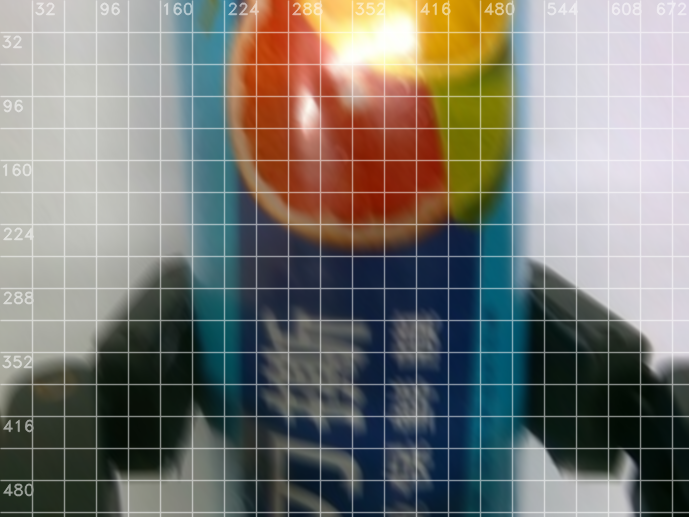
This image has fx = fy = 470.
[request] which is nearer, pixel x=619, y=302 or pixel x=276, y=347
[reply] Pixel x=276, y=347 is in front.
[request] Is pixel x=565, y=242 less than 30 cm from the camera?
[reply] Yes
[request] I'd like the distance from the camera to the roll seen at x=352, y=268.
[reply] Somewhere near 5.8 cm.
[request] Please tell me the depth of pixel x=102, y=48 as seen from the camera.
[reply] I'd say 11.5 cm.
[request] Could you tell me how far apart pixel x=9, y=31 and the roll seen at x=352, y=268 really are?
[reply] Estimated: 11.6 cm.
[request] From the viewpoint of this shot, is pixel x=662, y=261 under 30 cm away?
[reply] Yes
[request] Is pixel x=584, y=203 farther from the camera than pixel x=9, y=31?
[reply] Yes
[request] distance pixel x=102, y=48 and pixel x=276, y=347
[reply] Estimated: 10.1 cm.
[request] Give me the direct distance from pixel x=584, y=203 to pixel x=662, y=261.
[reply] I get 3.4 cm.
